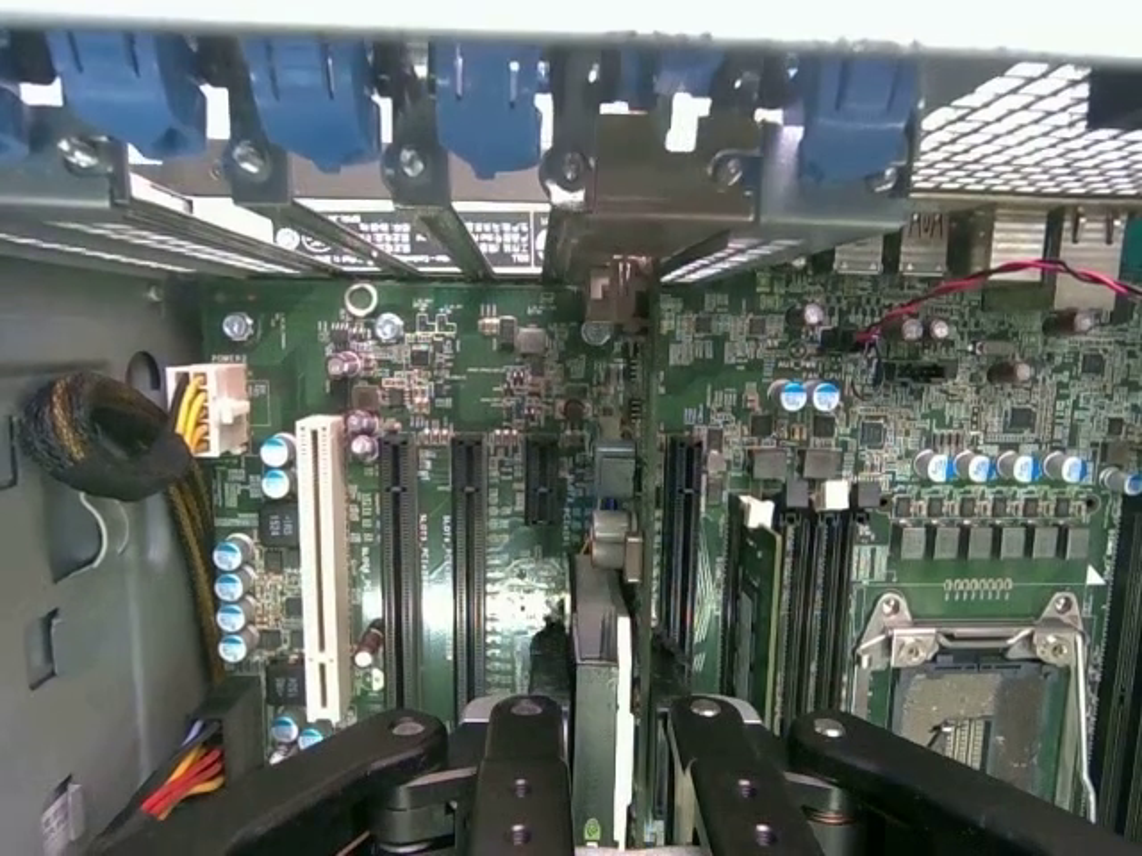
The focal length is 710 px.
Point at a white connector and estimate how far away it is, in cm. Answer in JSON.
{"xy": [318, 436], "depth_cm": 18.9}
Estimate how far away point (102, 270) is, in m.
0.158
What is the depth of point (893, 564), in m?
0.214
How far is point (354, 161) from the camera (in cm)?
8.3
